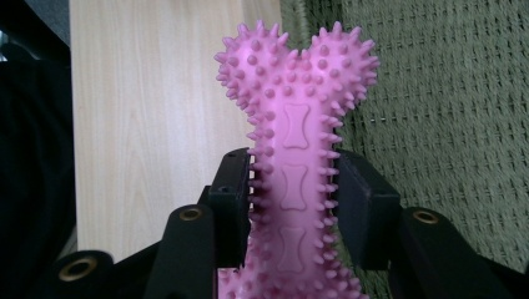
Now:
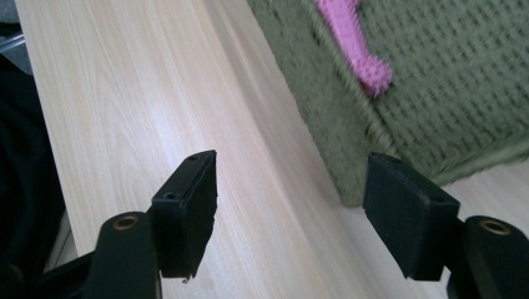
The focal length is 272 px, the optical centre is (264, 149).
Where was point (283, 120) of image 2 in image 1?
hidden
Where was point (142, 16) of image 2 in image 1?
[187, 72]
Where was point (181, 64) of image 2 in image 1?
[212, 137]
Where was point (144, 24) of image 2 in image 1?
[186, 81]
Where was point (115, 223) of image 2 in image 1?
on the gripper
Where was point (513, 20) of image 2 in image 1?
out of view
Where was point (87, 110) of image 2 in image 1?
[115, 155]
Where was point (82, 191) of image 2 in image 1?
[95, 234]
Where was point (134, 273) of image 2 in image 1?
on the gripper
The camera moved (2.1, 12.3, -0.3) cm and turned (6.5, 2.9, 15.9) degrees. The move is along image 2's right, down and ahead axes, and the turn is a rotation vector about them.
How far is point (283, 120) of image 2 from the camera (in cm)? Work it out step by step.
Same point in image 1: hidden, so can't triangulate
Estimated depth ≈ 25.0 cm
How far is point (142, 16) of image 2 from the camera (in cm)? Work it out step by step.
Same point in image 1: (187, 72)
Lens distortion: small
With the camera's turn undone = (187, 72) rotated by (-6.5, -2.9, -15.9) degrees = (160, 129)
Disparity in y = 129 − 16 = 113 px
Pixels from centre = 129 − 149 = -20 px
Depth = (focal length × move down − pixels from centre × move ahead) / disparity = (272 × 12.3 − (-20) × (-0.3)) / 113 = (3345.6 − 6) / 113 = 3339.6 / 113 = 29.6 cm
